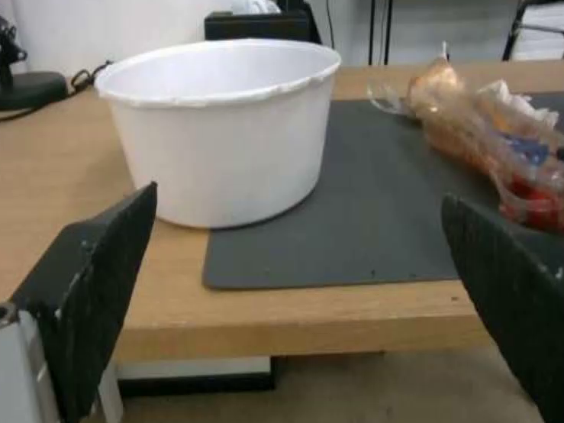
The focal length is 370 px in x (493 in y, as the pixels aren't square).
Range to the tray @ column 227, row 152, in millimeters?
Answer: 283 millimeters
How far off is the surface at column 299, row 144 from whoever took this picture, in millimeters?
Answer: 313 millimeters
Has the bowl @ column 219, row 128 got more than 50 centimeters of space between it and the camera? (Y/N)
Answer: N
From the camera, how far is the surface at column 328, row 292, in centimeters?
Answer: 26.7 centimeters
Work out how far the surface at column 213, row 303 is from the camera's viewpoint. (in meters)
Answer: 0.260 meters
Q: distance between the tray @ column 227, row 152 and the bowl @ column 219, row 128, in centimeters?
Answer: 1.7 centimeters
